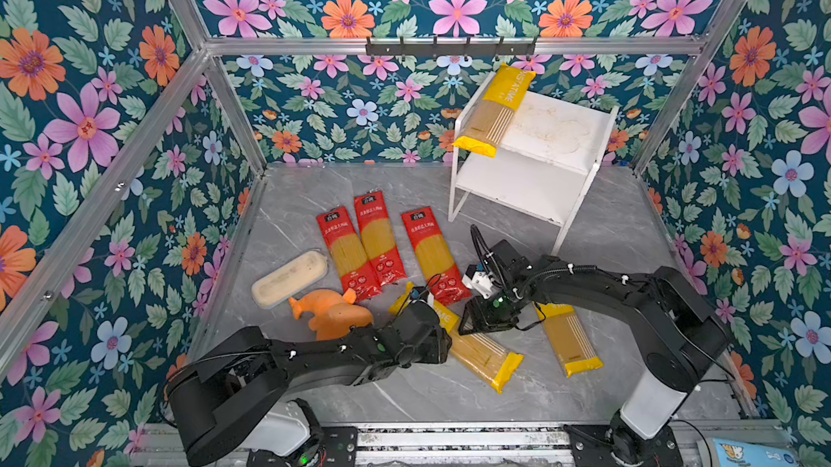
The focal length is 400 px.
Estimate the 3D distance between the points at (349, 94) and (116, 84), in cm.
50.6
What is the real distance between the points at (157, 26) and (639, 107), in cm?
119.2
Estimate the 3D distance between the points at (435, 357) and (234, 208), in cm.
75.3
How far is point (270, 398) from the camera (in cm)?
44.6
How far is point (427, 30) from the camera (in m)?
0.935
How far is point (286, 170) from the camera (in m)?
1.242
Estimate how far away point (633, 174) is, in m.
1.242
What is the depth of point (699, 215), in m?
1.014
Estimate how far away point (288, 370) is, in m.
0.475
